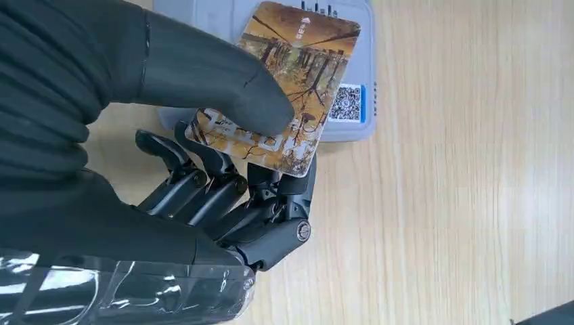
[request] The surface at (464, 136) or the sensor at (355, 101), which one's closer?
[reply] That would be the sensor at (355, 101).
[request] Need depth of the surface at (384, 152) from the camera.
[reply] Depth: 21.6 centimeters.
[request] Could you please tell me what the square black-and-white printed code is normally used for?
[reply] It is normally scanned with a camera or phone to read information or open a link.
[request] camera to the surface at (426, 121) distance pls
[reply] Approximately 22.8 centimeters.
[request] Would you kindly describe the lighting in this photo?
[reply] Bright and fairly even.
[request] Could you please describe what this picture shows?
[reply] A black robotic hand is at a card with an autumn forest picture, in front of a pale grey-blue box-like object on a light wooden surface.
